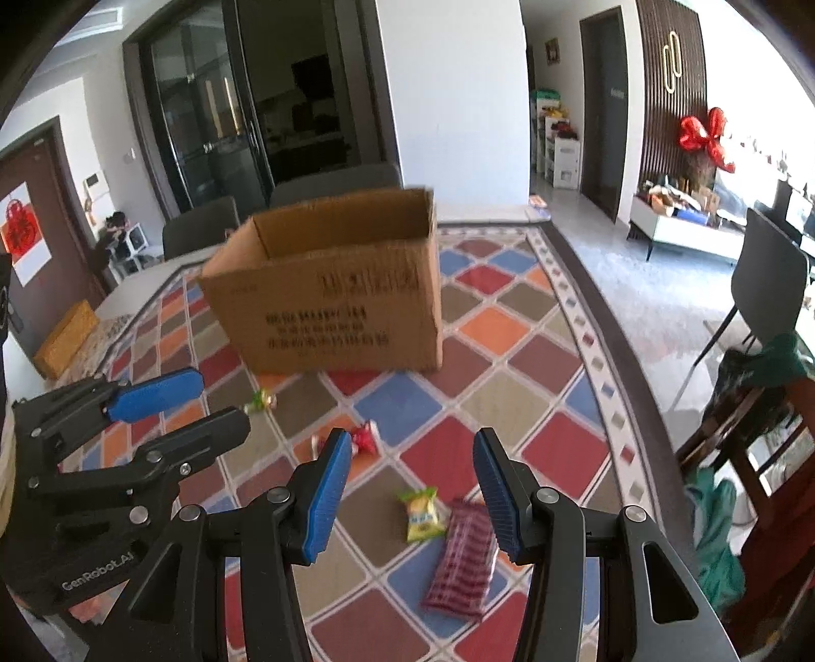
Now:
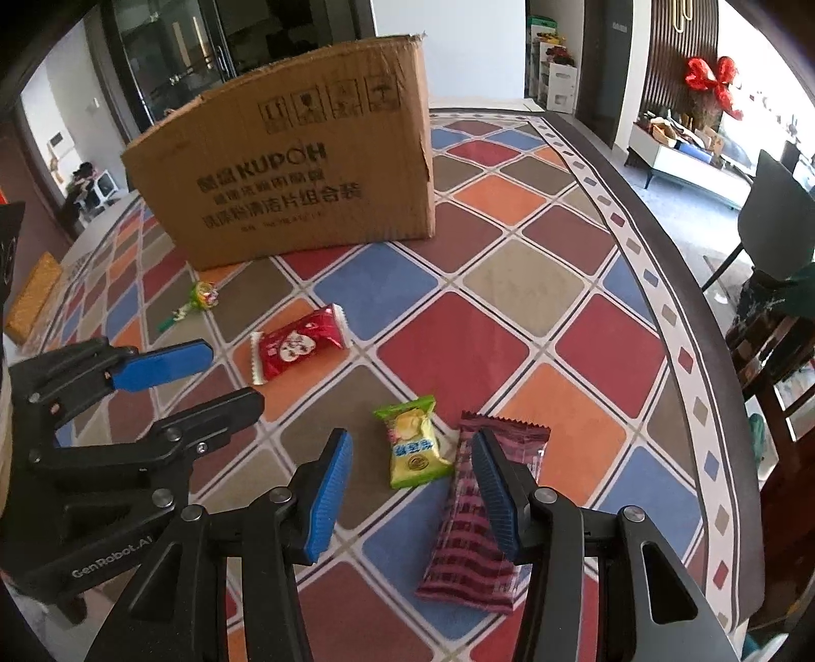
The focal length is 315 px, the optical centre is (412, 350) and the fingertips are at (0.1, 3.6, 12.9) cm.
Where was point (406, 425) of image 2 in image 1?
[417, 504]
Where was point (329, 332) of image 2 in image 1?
[367, 443]
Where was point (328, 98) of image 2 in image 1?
[369, 280]
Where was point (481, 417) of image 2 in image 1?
[466, 503]
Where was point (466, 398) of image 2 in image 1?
[457, 489]
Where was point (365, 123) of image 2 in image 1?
[394, 298]
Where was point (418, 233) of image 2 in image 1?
[429, 367]
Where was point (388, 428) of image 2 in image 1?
[406, 506]
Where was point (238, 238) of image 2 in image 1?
[293, 357]
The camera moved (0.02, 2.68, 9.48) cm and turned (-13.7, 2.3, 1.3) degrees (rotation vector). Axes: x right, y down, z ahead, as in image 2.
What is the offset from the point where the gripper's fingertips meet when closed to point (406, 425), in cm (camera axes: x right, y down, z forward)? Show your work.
Same point in image 1: (417, 504)
Lens distortion: small
With the camera's turn undone = (417, 504) rotated by (13.7, -2.3, -1.3) degrees = (407, 419)
Parallax in y = 419 - 425 = -6 px, too small to triangulate
Depth ≈ 14.2 cm
Right of the camera = (x - centre x) * depth / focal length = (406 - 412) * 14.2 / 315 = -0.3 cm
Down from the camera = (y - centre y) * depth / focal length = (425 - 350) * 14.2 / 315 = 3.4 cm
From the fingertips = (right, down, depth) - fingertips = (-0.3, 3.4, 14.2) - (0.1, 3.6, 12.9) = (-0.4, -0.2, 1.3) cm
Between the fingers? maybe
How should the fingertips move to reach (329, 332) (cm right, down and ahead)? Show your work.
Same point in image 1: (367, 443)
Lens distortion: too large to triangulate
Depth ≈ 17.5 cm
Right of the camera = (x - centre x) * depth / focal length = (329 - 412) * 17.5 / 315 = -4.6 cm
Down from the camera = (y - centre y) * depth / focal length = (332 - 350) * 17.5 / 315 = -1.0 cm
From the fingertips = (right, down, depth) - fingertips = (-4.6, -1.0, 17.5) - (0.1, 3.6, 12.9) = (-4.7, -4.6, 4.6) cm
Between the fingers? no
